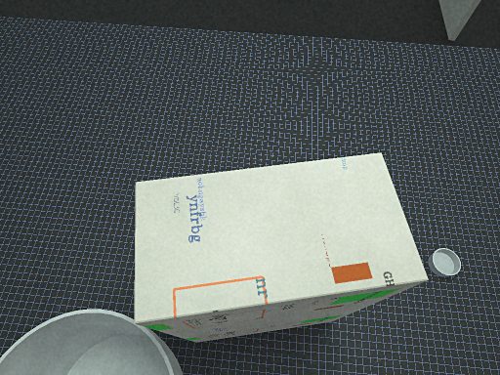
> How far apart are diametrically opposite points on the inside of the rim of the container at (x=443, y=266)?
~0.03 m
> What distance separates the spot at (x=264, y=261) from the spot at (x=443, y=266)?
~0.36 m
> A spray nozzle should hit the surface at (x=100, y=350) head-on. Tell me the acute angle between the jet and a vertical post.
~1°
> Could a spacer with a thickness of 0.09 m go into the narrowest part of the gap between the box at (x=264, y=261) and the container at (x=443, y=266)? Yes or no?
Yes
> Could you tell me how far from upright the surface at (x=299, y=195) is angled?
~90°
